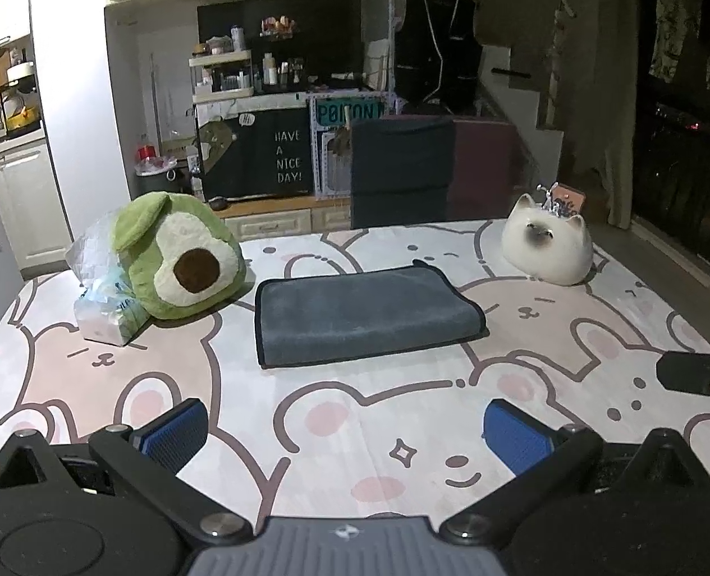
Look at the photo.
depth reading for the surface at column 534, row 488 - 7 cm
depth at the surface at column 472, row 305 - 56 cm
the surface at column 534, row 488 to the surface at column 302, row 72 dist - 235 cm
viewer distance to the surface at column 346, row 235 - 81 cm
